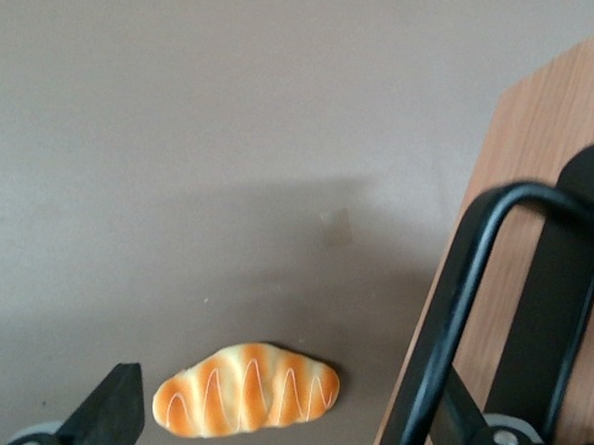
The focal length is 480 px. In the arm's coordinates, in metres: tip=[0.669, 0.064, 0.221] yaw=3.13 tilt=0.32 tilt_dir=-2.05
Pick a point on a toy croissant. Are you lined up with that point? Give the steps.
Toy croissant: at (246, 387)
Spot straight below the gripper: (257, 293)
Offset right in the picture ~ -0.009 m
Offset up in the picture ~ -0.062 m
Picture right, in the arm's axes = (cos(yaw), sin(yaw)) = (cos(3.13), sin(3.13)) = (-1.000, 0.012)
Picture up, in the arm's axes = (-sin(yaw), cos(yaw)) = (-0.012, -1.000)
Move = offset right * picture right + offset up * picture up = -0.009 * (-1.000, 0.012) + (-0.062) * (-0.012, -1.000) = (0.010, 0.062) m
New position = tip + move = (0.669, 0.064) + (0.010, 0.062) = (0.679, 0.126) m
Length of the move = sqrt(0.010**2 + 0.062**2) = 0.063 m
Lined up (within 0.02 m)? 0.063 >= 0.02, so no
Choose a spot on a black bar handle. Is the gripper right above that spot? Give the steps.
Black bar handle: at (459, 310)
Spot straight below the gripper: (257, 293)
Offset right in the picture ~ 0.040 m
Offset up in the picture ~ 0.017 m, ignoring height (the point only appears below the landing spot because of the viewpoint)
Picture right, in the arm's axes = (cos(yaw), sin(yaw)) = (cos(3.13), sin(3.13)) = (-1.000, 0.012)
Picture up, in the arm's axes = (-sin(yaw), cos(yaw)) = (-0.012, -1.000)
Move = offset right * picture right + offset up * picture up = 0.040 * (-1.000, 0.012) + 0.017 * (-0.012, -1.000) = (-0.040, -0.017) m
New position = tip + move = (0.669, 0.064) + (-0.040, -0.017) = (0.629, 0.047) m
Length of the move = sqrt((-0.040)**2 + (-0.017)**2) = 0.043 m
Lined up (within 0.02 m)? 0.043 >= 0.02, so no
